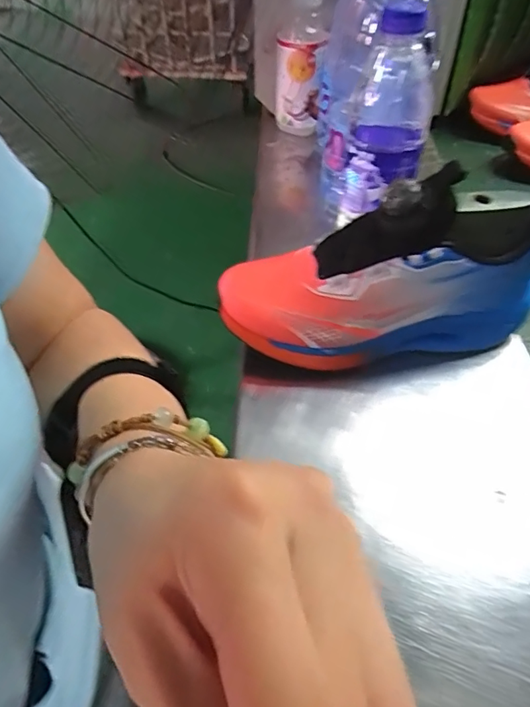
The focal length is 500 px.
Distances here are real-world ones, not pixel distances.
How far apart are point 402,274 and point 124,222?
1.83 metres

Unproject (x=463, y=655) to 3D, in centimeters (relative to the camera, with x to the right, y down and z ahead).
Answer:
(10.7, 16.1, 29.4)

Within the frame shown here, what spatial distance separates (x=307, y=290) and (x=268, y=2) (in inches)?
17.84

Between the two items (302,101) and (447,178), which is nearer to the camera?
(447,178)

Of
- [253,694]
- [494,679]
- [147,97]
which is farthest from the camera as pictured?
[147,97]

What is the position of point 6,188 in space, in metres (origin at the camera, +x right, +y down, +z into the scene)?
(-0.123, -0.078, 0.227)

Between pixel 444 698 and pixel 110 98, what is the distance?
2.39m

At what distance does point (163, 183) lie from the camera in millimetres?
1998

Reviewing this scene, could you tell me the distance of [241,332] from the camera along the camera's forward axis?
403mm

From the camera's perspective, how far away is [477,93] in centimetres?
69.9

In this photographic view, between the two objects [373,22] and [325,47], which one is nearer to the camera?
[373,22]

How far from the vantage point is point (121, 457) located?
0.18 metres

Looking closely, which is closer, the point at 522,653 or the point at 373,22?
the point at 522,653

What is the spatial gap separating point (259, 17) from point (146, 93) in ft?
5.95

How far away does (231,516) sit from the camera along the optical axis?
11.7 cm

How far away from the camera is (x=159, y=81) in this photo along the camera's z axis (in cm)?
211.8

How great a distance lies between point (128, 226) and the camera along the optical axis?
2.02 metres

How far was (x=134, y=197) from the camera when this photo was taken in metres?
2.01

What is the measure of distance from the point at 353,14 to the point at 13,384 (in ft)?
1.81

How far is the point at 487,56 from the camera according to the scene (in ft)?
2.19

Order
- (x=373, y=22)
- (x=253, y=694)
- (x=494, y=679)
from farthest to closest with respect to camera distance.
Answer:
(x=373, y=22) > (x=494, y=679) > (x=253, y=694)

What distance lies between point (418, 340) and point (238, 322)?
0.480ft

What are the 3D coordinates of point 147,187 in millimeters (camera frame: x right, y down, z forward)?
(-485, -692, 2002)
